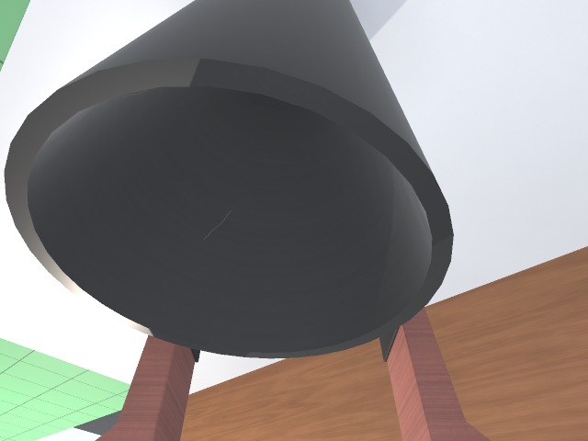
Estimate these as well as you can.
[INFO] the cup at pixel <236, 185> distance from lens: 117 millimeters.
[INFO] camera depth of the spot at pixel <440, 171>: 177 millimeters.
[INFO] the cup at pixel <236, 185>–the spot at pixel <336, 427> distance: 621 millimeters.
